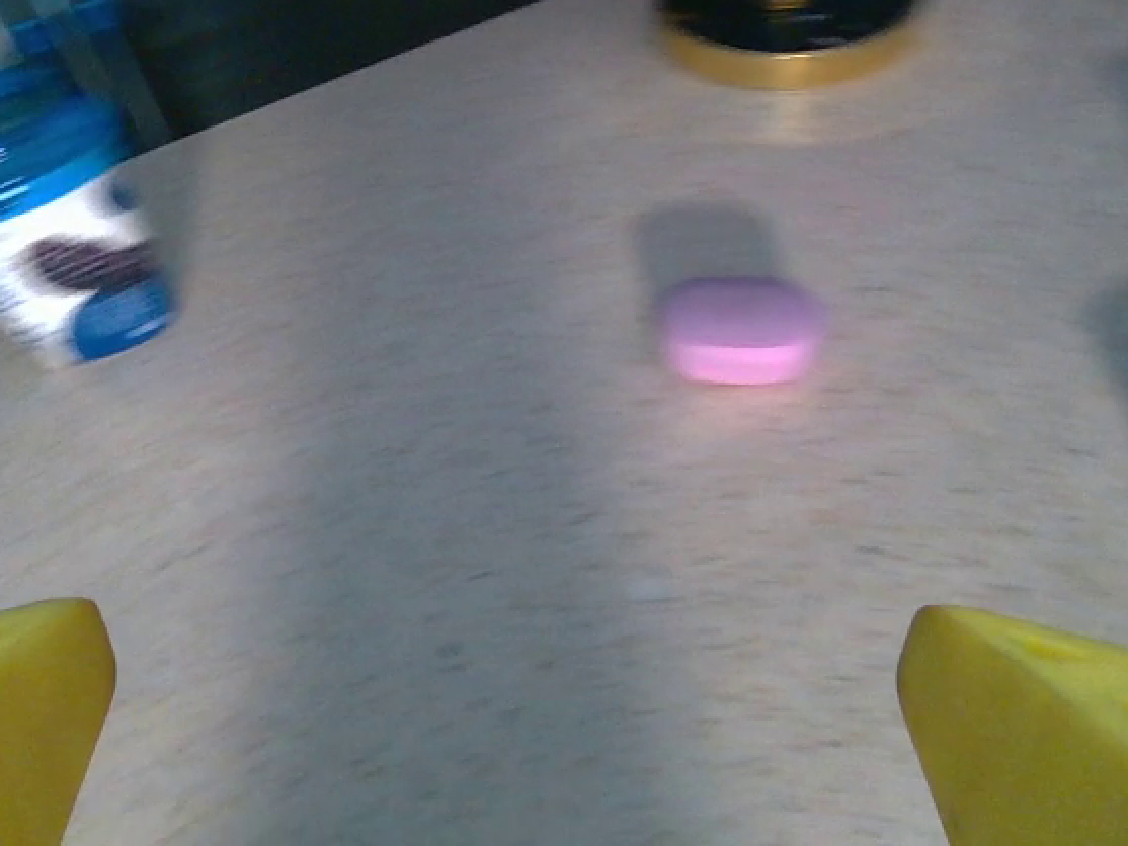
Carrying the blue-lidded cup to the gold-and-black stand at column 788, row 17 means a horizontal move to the right in the frame.
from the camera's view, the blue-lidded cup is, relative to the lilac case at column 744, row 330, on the left.
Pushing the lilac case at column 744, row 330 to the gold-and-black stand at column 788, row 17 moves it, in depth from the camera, farther
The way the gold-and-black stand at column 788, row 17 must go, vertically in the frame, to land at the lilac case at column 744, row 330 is down.
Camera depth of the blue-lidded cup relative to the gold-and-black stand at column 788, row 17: closer.
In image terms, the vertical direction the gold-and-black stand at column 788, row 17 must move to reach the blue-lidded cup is down.
